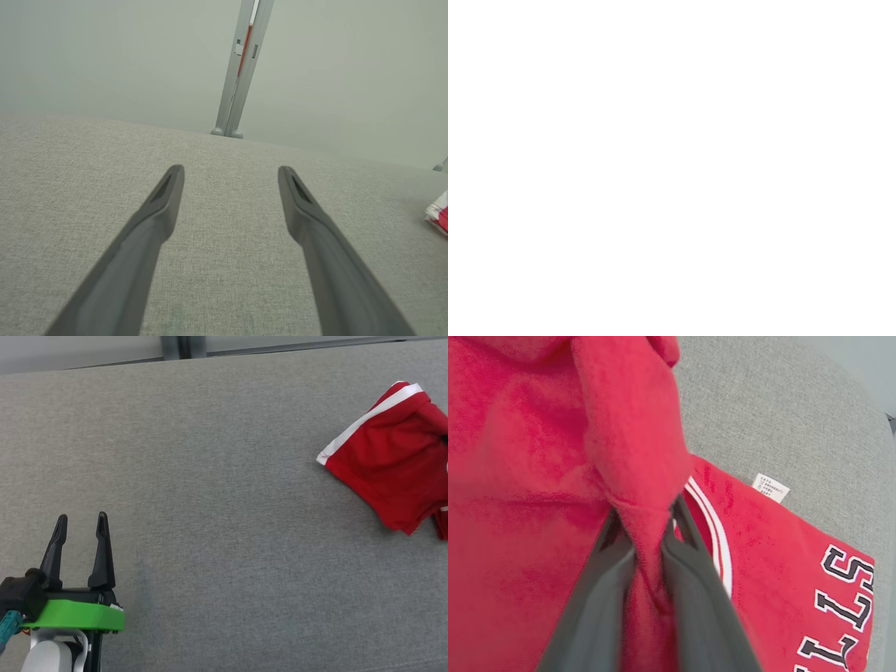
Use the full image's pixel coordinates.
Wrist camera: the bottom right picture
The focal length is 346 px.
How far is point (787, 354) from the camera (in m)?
0.327
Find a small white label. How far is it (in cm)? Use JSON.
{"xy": [769, 487], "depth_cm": 24.4}
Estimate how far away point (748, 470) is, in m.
0.267
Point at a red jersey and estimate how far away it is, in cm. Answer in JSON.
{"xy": [782, 571], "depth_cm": 22.1}
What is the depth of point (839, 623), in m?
0.235
